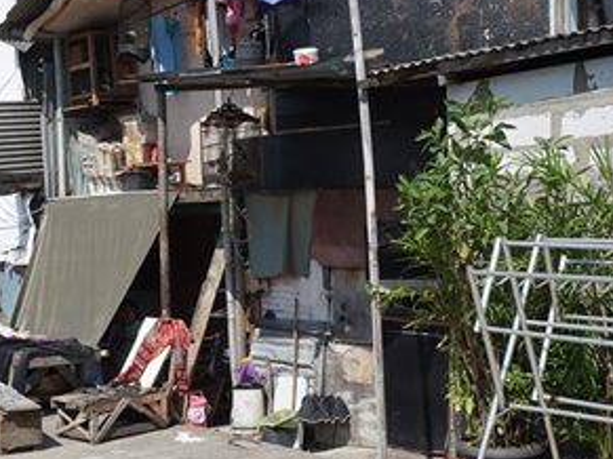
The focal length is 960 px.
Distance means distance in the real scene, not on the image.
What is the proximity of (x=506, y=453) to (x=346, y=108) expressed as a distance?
3626mm

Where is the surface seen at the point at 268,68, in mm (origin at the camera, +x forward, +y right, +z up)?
(7648, -307, 1272)

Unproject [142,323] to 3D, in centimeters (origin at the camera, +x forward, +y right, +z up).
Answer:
(1144, -198, -113)

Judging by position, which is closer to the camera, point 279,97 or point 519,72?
point 519,72

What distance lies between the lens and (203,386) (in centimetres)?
1008

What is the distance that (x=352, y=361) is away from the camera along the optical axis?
29.7 ft

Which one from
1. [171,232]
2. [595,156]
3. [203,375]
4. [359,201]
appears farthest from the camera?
[171,232]

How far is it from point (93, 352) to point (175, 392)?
50.5 inches

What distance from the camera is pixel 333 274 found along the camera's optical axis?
923cm

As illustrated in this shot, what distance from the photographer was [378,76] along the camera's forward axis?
7748 mm

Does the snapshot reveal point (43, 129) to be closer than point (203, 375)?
No

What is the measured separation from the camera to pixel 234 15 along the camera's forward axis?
9.76 m

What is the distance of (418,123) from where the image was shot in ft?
27.1

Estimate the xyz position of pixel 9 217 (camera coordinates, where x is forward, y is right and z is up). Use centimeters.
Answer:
(1404, -444, 18)

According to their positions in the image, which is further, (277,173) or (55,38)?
(55,38)

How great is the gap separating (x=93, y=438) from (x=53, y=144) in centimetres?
538

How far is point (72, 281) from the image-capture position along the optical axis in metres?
11.3

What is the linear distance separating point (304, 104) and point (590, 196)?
353cm

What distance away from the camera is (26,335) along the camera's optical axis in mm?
11366

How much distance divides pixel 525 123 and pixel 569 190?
0.72 metres

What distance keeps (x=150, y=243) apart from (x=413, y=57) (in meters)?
3.62

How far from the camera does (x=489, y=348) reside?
17.3 ft

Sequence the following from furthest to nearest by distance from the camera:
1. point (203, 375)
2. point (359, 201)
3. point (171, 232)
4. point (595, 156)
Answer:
point (171, 232), point (203, 375), point (359, 201), point (595, 156)
